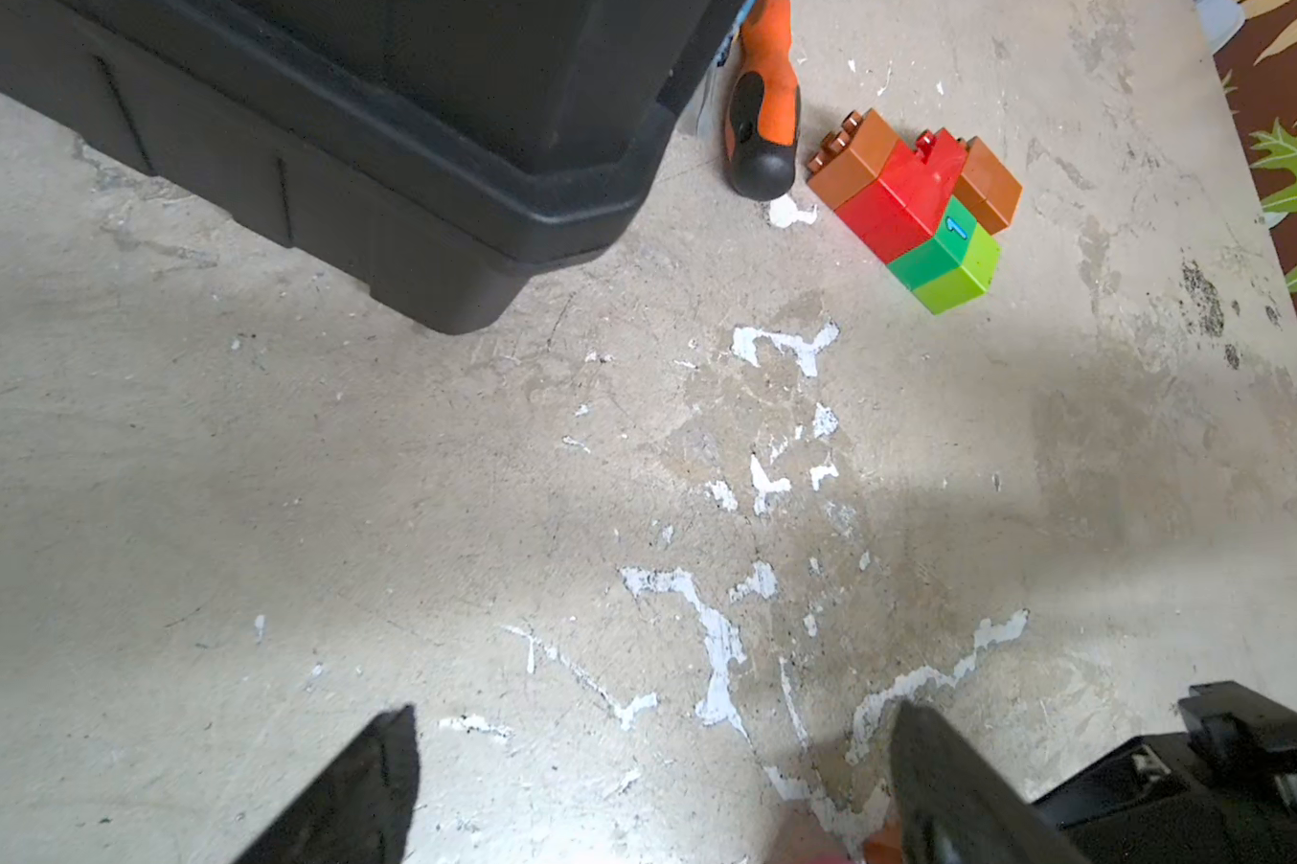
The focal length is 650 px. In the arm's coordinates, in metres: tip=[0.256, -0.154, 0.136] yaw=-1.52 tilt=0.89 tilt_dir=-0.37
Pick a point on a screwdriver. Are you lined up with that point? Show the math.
Screwdriver: pixel (765, 97)
Where the gripper would land, going straight down: (484, 677)
Offset right in the picture ≈ 0.095 m
Offset up in the picture ≈ 0.215 m
Picture right, in the arm's axes = (cos(yaw), sin(yaw)) = (cos(-1.52), sin(-1.52)) = (0.051, -0.999)
Picture up, in the arm's axes = (-sin(yaw), cos(yaw)) = (0.999, 0.051)
Move = offset right × picture right + offset up × picture up = 0.095 × (0.051, -0.999) + 0.215 × (0.999, 0.051) = (0.220, -0.084) m
Goal = tip + move = (0.256, -0.154) + (0.220, -0.084) = (0.476, -0.238) m
Length of the move = √(0.220² + (-0.084)²) = 0.235 m
Lined up (within 0.02 m)? 0.235 ≥ 0.02, so no
